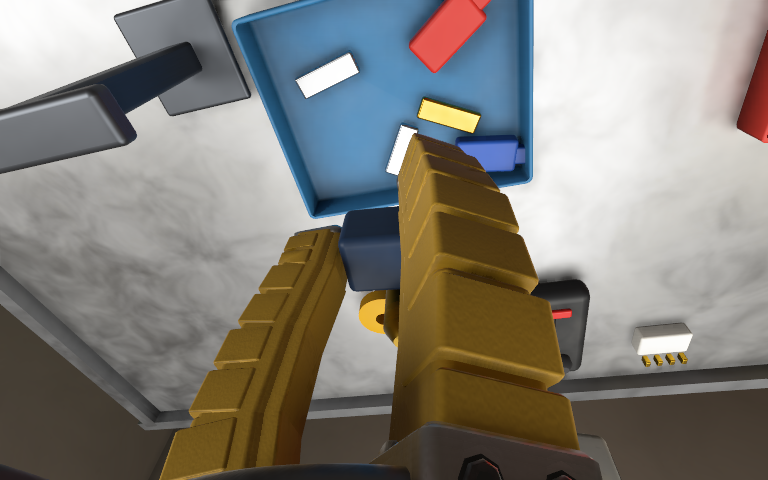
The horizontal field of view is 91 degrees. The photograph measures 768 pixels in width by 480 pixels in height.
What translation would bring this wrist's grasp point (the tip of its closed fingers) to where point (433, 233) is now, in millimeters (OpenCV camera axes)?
(3, 0, -81)

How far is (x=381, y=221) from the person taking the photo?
13.3 centimetres

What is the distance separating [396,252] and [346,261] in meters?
0.018

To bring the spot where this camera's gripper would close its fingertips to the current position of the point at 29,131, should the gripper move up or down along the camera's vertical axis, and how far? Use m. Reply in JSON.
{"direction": "up", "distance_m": 0.039}

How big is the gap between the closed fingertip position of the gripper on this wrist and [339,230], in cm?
2.2

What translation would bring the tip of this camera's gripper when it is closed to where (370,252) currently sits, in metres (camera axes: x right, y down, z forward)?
(-0.010, 0.005, -0.014)

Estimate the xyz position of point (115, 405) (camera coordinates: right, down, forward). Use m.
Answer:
(-1.291, 0.796, 1.807)

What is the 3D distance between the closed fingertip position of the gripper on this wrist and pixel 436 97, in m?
0.173

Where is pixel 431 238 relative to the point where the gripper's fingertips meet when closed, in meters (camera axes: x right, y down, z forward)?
(0.002, 0.001, -0.081)

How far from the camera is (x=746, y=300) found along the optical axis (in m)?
0.383

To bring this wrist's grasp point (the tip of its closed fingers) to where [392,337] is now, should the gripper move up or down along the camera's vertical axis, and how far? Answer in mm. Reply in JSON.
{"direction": "down", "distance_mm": 36}

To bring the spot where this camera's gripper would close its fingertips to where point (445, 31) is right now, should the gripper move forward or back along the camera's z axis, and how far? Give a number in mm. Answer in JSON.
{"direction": "forward", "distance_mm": 95}

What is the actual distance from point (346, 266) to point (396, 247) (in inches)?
0.79

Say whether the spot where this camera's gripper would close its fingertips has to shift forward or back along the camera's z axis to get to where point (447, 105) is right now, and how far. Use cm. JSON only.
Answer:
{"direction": "forward", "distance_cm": 13.1}

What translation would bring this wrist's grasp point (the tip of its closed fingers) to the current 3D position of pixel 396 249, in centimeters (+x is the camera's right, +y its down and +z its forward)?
(-0.1, 0.4, -1.5)

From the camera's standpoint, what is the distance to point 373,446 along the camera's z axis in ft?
5.890

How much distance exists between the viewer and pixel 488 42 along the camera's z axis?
252 mm

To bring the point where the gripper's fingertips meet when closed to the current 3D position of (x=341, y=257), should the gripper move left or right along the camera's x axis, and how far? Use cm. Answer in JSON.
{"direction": "left", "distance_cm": 2.0}

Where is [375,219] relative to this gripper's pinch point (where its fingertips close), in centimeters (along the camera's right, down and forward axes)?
(-0.8, -0.6, -0.7)

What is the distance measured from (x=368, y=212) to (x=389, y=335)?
4.5 cm
